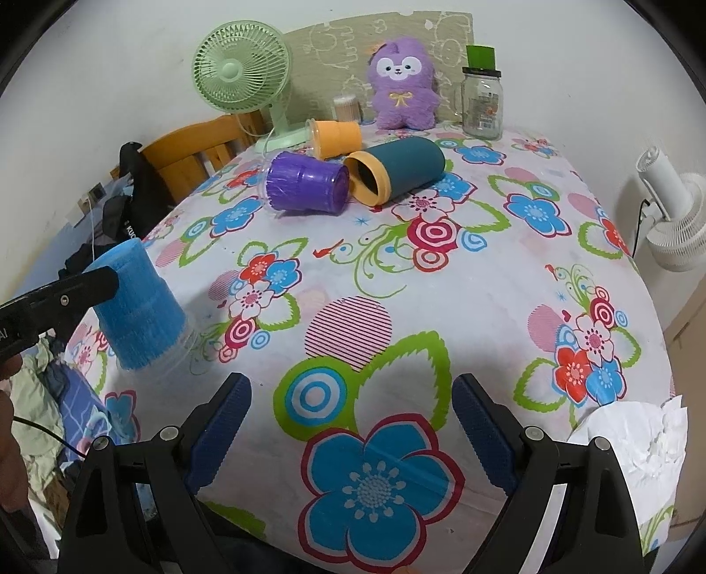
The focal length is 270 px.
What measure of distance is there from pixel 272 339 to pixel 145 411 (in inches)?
5.12

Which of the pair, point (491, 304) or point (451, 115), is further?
point (451, 115)

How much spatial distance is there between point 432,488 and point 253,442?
0.105m

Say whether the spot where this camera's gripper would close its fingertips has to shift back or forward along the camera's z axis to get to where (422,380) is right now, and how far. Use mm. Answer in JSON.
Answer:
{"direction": "forward", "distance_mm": 21}

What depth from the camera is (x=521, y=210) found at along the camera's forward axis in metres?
0.236

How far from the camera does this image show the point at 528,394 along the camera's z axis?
0.128 m

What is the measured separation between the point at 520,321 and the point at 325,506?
0.166 m

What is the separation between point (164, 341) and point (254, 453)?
0.090m

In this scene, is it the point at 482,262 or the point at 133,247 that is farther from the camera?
the point at 482,262

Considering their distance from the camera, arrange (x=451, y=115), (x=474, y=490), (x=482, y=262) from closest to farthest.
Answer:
(x=474, y=490) < (x=482, y=262) < (x=451, y=115)

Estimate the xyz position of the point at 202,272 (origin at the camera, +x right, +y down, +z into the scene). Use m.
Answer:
(-0.161, -0.033, 0.262)

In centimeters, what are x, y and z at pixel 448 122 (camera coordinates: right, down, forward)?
(21.4, -39.6, 47.4)

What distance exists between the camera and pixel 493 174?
11.60 inches

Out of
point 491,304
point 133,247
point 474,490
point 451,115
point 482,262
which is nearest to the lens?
point 474,490

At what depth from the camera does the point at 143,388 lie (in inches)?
6.92

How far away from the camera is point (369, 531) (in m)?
0.100

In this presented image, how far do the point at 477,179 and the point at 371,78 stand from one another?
360 mm

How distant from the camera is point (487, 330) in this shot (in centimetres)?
16.1

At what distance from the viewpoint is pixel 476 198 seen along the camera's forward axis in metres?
0.260

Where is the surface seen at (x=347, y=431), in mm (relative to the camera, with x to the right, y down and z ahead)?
(-2, 71, 138)

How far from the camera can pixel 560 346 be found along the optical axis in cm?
14.0

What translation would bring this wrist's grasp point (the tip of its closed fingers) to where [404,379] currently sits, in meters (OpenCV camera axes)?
(0.030, 0.009, 0.023)

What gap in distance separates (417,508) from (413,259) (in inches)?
6.96

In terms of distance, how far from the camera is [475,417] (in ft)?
0.287

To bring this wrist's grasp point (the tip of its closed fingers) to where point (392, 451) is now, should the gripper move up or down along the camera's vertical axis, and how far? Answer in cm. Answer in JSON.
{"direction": "down", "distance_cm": 4.2}

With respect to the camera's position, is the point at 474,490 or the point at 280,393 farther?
the point at 280,393

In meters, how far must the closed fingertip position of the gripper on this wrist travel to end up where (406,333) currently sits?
0.058
